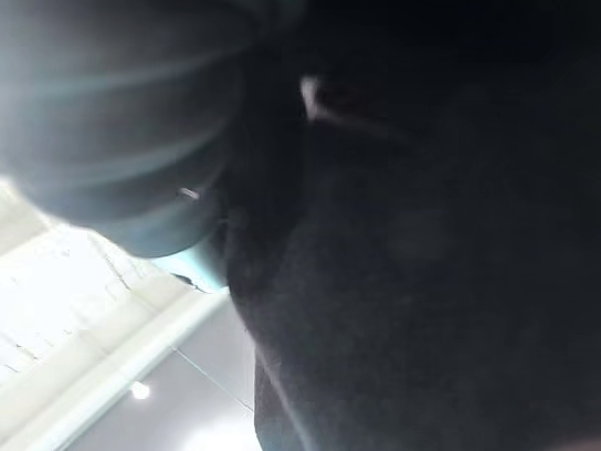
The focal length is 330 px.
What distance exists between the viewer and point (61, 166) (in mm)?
78

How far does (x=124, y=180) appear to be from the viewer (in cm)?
8.4

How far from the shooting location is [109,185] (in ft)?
0.277

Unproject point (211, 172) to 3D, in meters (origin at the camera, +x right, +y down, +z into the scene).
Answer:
(-0.025, -0.015, 0.097)

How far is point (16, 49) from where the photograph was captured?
0.190 feet

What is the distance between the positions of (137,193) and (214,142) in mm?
24

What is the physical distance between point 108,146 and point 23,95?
1.6 cm

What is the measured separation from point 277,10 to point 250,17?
0.037 ft

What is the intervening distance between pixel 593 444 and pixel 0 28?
0.580 feet

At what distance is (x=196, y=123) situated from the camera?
0.083 metres

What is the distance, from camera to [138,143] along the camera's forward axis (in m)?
0.079

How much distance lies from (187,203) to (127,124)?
0.093ft

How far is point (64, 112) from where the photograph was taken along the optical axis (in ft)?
0.224

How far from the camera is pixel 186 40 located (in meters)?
0.067

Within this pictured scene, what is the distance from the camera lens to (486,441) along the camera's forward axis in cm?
10.8

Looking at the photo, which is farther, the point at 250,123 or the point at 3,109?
the point at 250,123

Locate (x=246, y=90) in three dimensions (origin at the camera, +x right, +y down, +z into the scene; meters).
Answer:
(-0.015, -0.037, 0.095)

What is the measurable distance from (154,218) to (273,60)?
0.056m

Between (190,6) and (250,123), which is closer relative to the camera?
(190,6)

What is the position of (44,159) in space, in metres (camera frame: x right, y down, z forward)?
(-0.057, -0.014, 0.077)
